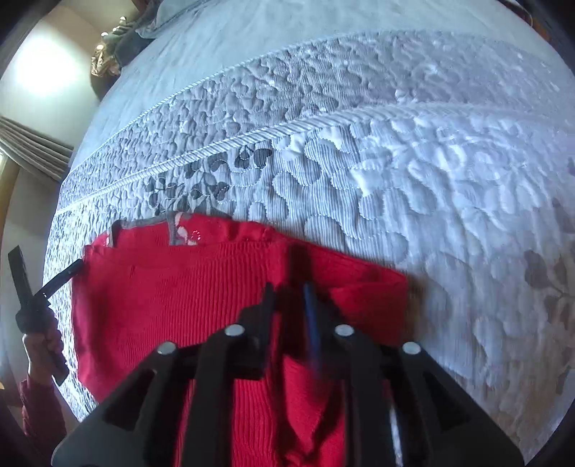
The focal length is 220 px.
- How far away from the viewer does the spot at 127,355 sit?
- Around 6.5 in.
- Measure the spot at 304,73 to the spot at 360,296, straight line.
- Around 8.8 in.
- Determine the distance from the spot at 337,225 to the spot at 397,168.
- Around 2.2 in.
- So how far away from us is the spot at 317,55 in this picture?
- Around 7.5 in.
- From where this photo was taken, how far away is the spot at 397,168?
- Around 5.1 in.
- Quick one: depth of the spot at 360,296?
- Around 3.8 in.
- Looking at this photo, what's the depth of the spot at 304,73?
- Around 7.4 in.
